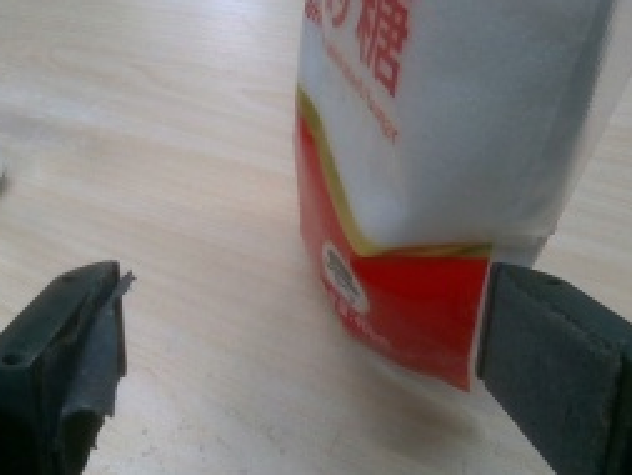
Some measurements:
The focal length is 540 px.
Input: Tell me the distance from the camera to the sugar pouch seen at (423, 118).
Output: 10.3 centimetres
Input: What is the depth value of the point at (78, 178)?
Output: 25.1 centimetres
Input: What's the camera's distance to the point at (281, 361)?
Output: 17.7 centimetres
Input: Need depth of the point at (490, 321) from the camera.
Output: 9.9 centimetres
